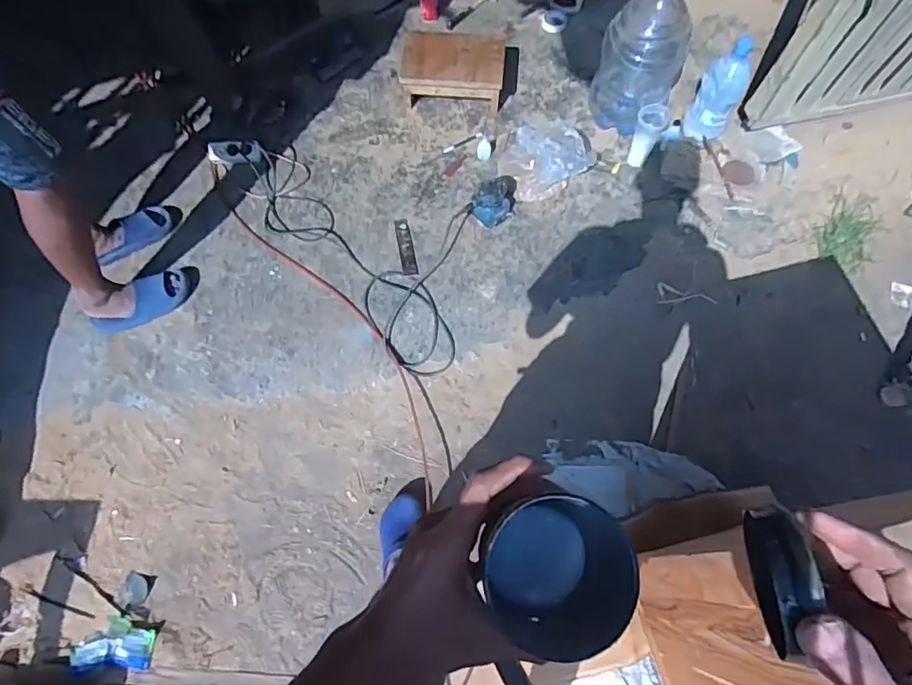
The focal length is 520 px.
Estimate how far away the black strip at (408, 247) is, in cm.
152.0
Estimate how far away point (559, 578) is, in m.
0.285
